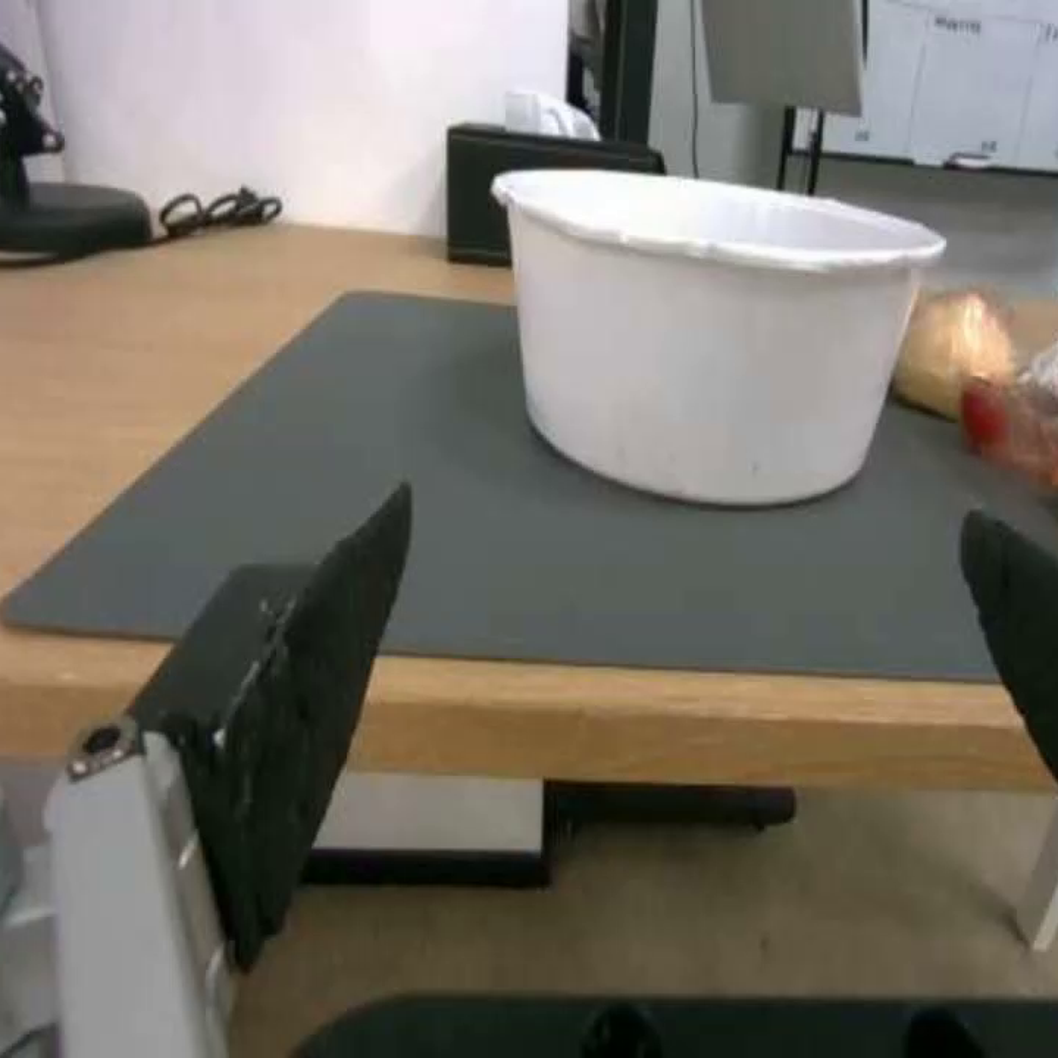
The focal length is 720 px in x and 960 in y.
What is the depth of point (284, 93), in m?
0.759
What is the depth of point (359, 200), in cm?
79.5
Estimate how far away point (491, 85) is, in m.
0.771
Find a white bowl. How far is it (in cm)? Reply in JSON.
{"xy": [714, 325], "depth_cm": 29.6}
